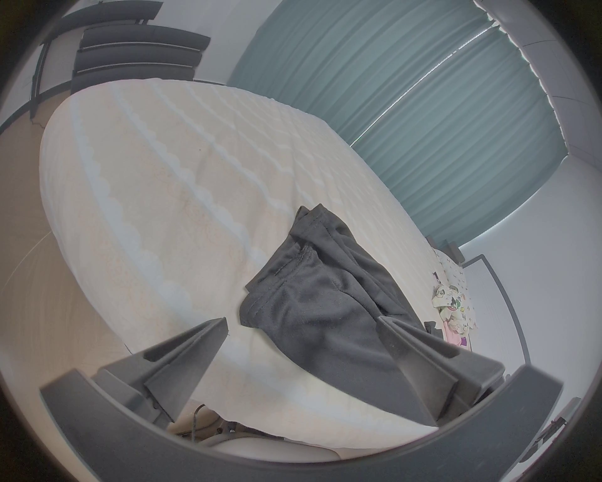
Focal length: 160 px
> The point at (185, 251) — depth?
4.3 inches.
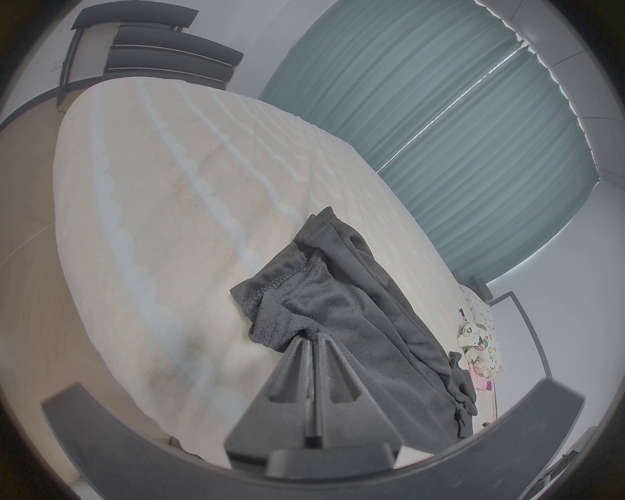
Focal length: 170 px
> The point at (209, 108) — depth?
8.4 inches.
